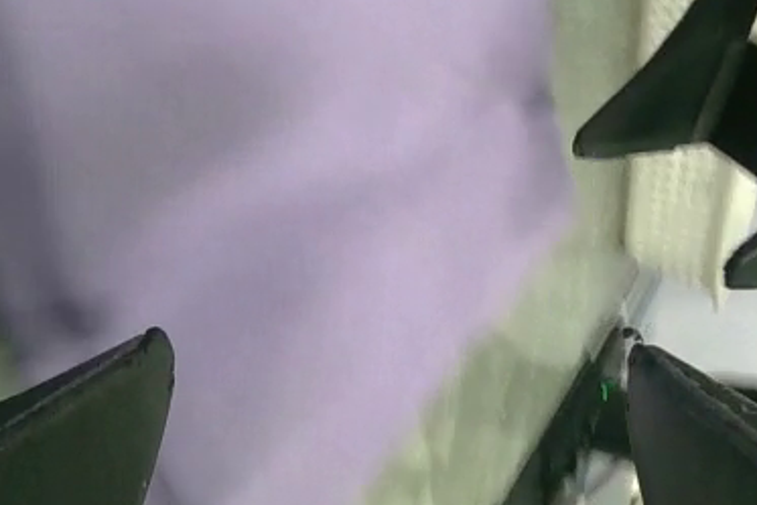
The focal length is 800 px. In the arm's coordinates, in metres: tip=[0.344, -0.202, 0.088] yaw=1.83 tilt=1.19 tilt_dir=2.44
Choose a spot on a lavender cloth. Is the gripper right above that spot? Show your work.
Lavender cloth: at (201, 25)
Spot straight below the gripper: (105, 290)
Error right in the image ≈ 0.035 m
Error up in the image ≈ 0.057 m
Image right, in the arm's axes = (cos(yaw), sin(yaw)) = (cos(1.83), sin(1.83)) = (-0.256, 0.967)
Image up, in the arm's axes = (-sin(yaw), cos(yaw)) = (-0.967, -0.256)
Move = error right × image right + error up × image up = 0.035 × (-0.256, 0.967) + 0.057 × (-0.967, -0.256) = (-0.064, 0.019) m
New position = tip + move = (0.344, -0.202) + (-0.064, 0.019) = (0.280, -0.183) m
Length of the move = √((-0.064)² + 0.019²) = 0.067 m
Lined up (within 0.02 m)? 0.067 ≥ 0.02, so no
